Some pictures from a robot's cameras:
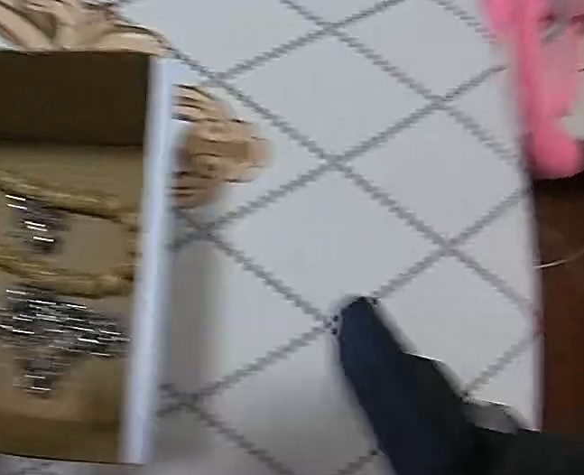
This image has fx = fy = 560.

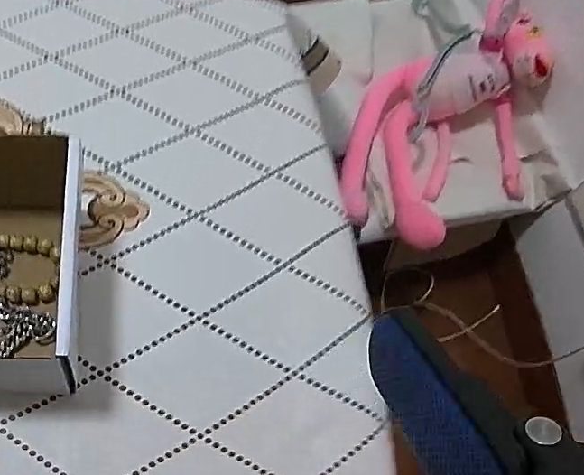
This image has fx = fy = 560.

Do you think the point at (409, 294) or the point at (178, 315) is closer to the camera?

point at (178, 315)

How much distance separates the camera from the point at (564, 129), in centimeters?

74.8

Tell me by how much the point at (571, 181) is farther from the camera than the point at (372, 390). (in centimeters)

43.0

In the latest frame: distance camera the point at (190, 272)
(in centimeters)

32.5

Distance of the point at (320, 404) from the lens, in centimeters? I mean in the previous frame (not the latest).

21.7

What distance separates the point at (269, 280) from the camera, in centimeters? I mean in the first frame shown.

22.3

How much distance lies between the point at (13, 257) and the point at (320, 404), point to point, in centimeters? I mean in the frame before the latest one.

13.5

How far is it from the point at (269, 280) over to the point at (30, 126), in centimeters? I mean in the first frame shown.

11.3

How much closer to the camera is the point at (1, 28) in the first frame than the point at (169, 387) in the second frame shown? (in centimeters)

6.8

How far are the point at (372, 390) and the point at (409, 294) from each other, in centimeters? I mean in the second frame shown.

58.2

